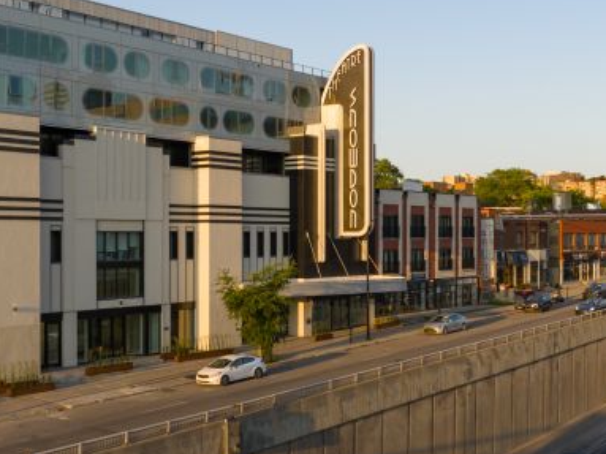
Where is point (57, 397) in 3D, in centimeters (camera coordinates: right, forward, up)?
(-1256, 4282, -877)

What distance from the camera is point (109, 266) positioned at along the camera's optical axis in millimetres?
54210

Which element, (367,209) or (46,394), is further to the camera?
(367,209)

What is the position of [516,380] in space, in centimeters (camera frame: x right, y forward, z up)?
(1165, 4493, -837)

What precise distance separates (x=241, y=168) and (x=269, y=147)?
6.07 metres

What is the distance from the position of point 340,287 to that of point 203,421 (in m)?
37.6

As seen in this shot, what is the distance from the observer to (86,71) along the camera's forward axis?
2155 inches

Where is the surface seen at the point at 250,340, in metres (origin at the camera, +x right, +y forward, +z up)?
(-3.27, 52.32, -7.18)

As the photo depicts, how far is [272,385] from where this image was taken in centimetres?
4519

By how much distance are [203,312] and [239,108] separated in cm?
1632

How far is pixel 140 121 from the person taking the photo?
57.4 m

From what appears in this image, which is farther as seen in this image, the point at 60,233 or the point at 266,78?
the point at 266,78

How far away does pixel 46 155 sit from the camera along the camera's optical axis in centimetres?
5292

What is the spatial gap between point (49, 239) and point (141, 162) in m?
8.35

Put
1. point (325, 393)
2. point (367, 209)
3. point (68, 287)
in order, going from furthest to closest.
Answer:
point (367, 209) > point (68, 287) > point (325, 393)

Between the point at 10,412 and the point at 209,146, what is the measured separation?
24.9 meters

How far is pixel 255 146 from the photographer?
65513 millimetres

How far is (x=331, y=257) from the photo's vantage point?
67.4m

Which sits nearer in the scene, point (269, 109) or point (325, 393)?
point (325, 393)

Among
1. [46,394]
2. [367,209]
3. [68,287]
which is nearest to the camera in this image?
[46,394]

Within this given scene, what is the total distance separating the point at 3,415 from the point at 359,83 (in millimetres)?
38179

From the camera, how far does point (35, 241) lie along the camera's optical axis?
160ft

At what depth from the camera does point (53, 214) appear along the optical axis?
51.2m
